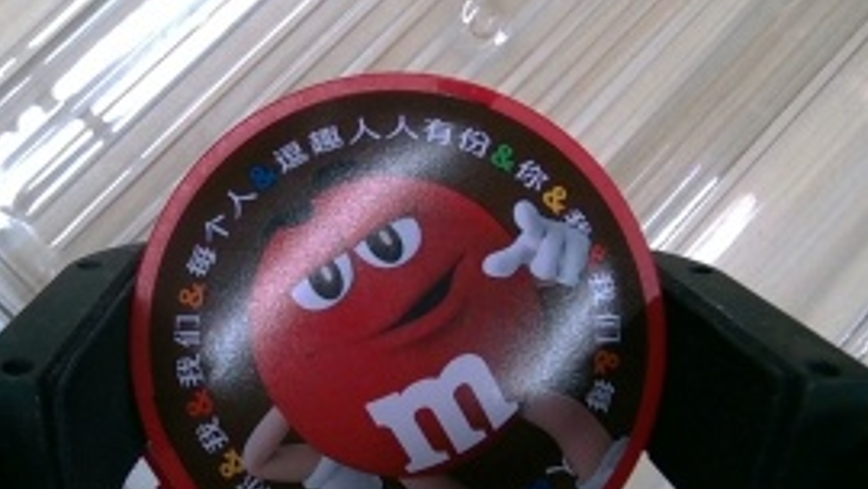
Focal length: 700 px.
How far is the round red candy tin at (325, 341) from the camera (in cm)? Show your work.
Actual size: about 5.8 cm
Opposite edges: (133, 341), (660, 341)
Apparent size = 660 - 133 = 527 px
Depth = focal length * actual size / apparent size = 700 * 5.8 / 527 = 7.7 cm
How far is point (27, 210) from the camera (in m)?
0.169
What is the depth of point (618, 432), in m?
0.076
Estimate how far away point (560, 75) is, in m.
0.184
